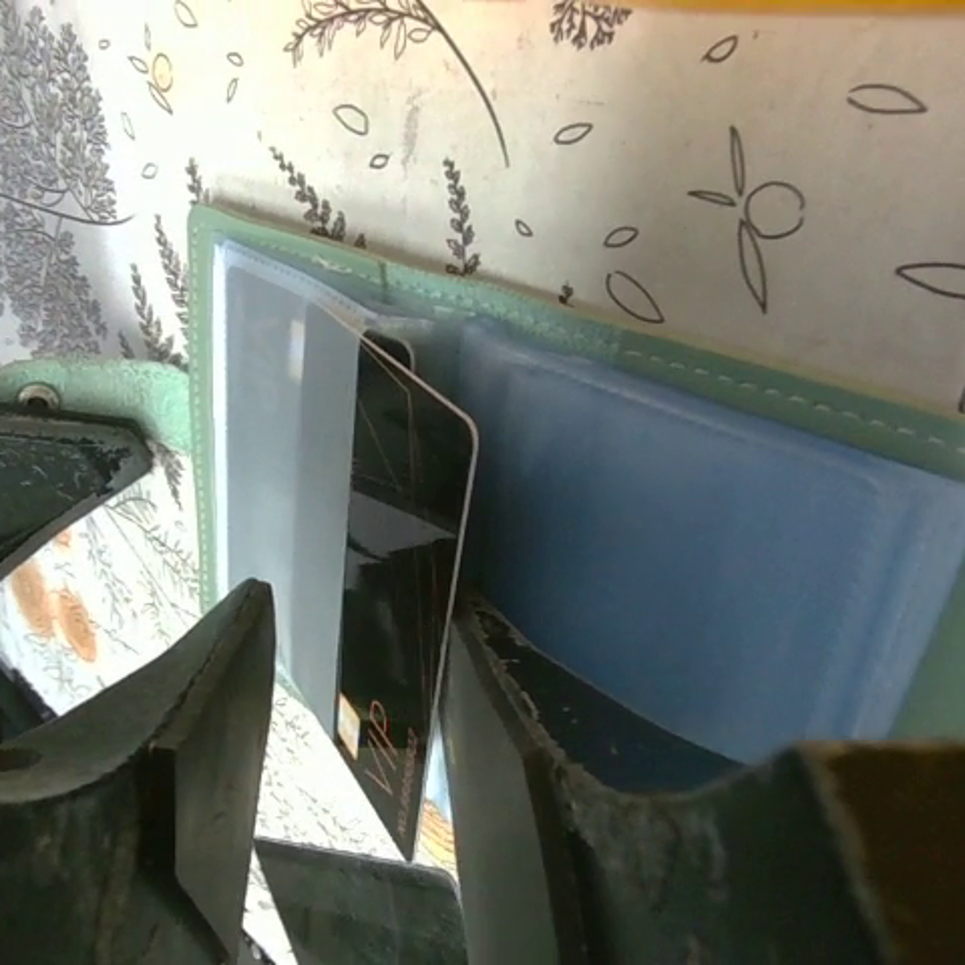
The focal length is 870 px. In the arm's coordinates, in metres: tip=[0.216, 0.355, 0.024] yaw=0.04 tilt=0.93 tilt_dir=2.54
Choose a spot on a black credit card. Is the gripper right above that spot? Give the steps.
Black credit card: pixel (413, 503)
Going straight down, the gripper lands at: (371, 591)
Offset right in the image ≈ 0.011 m
Offset up in the image ≈ 0.020 m
Image right, in the arm's axes = (cos(yaw), sin(yaw)) = (cos(0.04), sin(0.04)) = (0.999, 0.040)
Image up, in the arm's axes = (-sin(yaw), cos(yaw)) = (-0.040, 0.999)
Move = offset right · image right + offset up · image up = 0.011 · (0.999, 0.040) + 0.020 · (-0.040, 0.999) = (0.010, 0.020) m
Goal = tip + move = (0.216, 0.355) + (0.010, 0.020) = (0.226, 0.375) m
Length of the move = √(0.010² + 0.020²) = 0.022 m
Lined up (within 0.02 m)? 0.022 ≥ 0.02, so no
